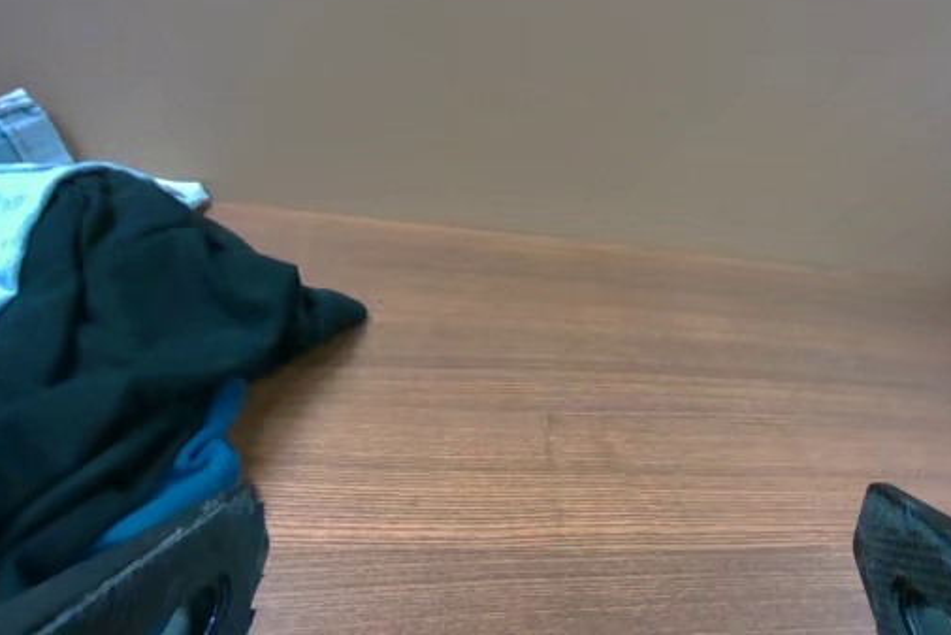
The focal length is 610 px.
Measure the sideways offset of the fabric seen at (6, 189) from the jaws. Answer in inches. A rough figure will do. Maybe 12 in left.
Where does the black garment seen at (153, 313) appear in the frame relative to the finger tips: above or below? In the frame, the black garment seen at (153, 313) is above the finger tips.
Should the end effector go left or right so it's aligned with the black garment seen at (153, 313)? Left, judging by the image.
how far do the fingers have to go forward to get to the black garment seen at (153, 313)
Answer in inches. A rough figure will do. Approximately 8 in.
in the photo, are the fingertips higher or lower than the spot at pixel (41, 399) In the photo, the fingertips appear lower than the spot at pixel (41, 399).
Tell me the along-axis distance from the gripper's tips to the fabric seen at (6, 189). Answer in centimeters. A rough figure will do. The fabric seen at (6, 189): 24 cm.
